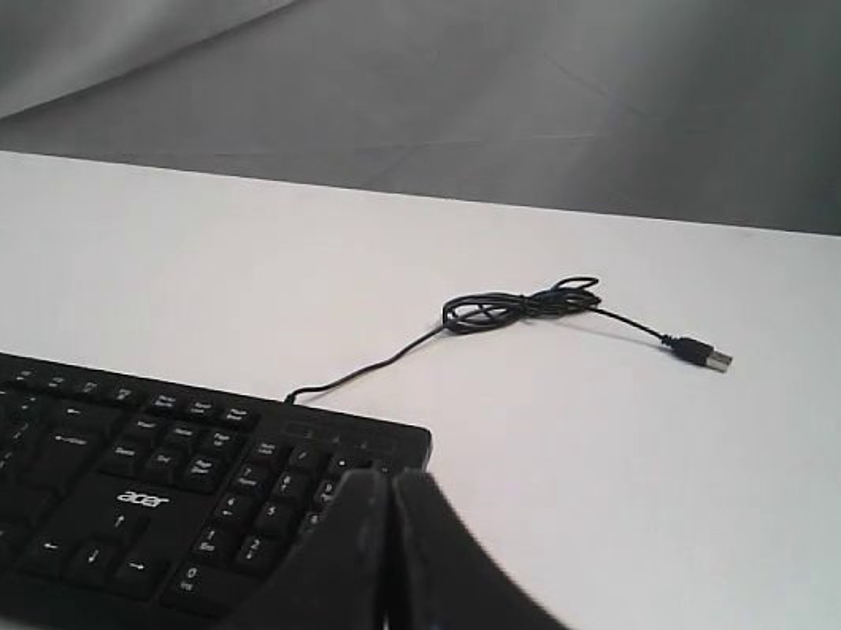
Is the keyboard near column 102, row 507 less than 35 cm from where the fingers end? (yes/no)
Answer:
yes
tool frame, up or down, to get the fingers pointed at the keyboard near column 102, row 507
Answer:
down
